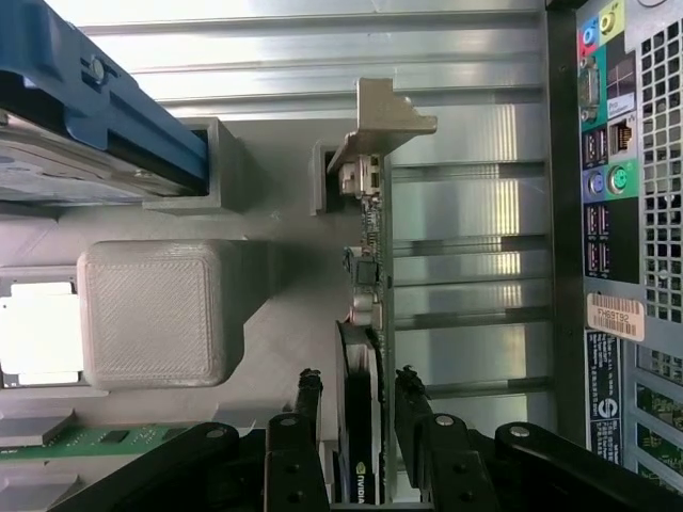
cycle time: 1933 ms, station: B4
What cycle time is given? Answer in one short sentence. The cycle time is 1933 ms.
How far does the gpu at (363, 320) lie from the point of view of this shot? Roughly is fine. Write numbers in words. Fifteen centimetres
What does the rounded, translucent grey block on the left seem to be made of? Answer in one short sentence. It seems to be made of plastic.
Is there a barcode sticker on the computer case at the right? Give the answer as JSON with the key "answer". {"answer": "yes"}
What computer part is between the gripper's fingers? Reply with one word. GPU
